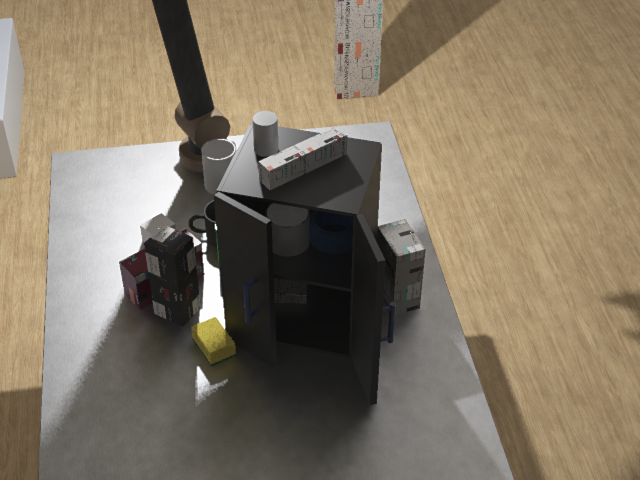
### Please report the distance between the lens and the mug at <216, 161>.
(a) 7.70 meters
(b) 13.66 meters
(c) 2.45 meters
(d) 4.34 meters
(c)

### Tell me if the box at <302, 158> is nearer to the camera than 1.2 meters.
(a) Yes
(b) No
(b)

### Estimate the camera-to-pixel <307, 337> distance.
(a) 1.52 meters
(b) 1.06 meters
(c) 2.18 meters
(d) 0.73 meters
(c)

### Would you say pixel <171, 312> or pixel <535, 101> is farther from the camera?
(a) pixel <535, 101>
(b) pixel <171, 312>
(a)

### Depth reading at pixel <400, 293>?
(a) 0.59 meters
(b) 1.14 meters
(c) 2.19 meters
(c)

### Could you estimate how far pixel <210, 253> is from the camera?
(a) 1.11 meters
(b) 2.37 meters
(b)

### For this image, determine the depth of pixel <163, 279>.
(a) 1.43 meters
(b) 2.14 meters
(b)

